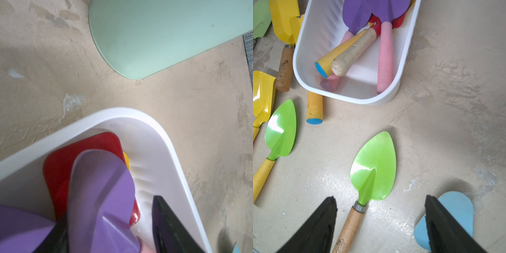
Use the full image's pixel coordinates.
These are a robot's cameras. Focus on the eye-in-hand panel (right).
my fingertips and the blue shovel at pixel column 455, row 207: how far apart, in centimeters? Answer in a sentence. The separation between the fingertips and the blue shovel at pixel column 455, row 207 measures 14.9 centimeters.
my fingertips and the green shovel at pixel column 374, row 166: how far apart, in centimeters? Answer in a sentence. The separation between the fingertips and the green shovel at pixel column 374, row 166 measures 13.7 centimeters.
